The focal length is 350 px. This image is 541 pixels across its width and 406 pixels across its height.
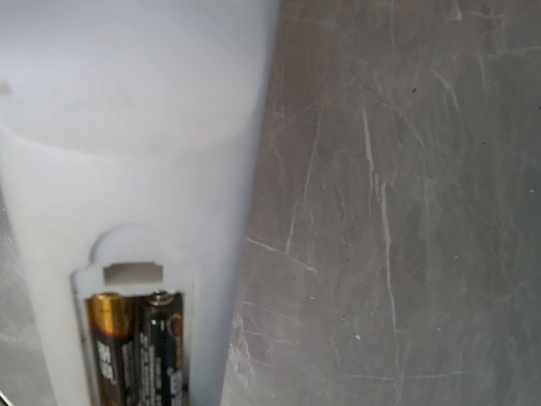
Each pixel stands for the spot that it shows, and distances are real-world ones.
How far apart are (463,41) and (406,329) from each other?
15.6 centimetres

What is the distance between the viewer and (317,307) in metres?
0.23

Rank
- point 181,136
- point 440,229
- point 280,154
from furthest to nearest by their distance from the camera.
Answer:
point 440,229
point 280,154
point 181,136

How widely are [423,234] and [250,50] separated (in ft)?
0.68

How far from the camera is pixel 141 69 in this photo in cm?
5.2

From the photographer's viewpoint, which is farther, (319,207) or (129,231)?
(319,207)

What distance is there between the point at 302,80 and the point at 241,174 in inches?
6.66

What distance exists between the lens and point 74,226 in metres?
0.06

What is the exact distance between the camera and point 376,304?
0.775 feet

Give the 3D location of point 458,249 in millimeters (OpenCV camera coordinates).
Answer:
(103, 27, 245)

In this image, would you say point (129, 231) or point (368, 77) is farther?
point (368, 77)

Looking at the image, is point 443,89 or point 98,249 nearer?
point 98,249

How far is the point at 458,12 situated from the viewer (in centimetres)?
24.0

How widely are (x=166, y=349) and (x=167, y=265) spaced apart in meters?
0.02

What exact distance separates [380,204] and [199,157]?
18.9 centimetres

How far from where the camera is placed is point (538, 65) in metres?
0.25

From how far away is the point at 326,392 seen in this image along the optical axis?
0.23 metres

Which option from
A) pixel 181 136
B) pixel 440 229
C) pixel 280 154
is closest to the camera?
pixel 181 136

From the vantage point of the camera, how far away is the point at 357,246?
23.3cm

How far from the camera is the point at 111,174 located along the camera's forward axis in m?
0.06

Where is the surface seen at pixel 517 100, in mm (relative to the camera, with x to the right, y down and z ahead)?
(129, -51, 249)

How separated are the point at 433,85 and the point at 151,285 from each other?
216 mm

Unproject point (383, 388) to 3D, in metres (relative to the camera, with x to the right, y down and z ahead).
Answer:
(0.066, 0.108, 0.239)
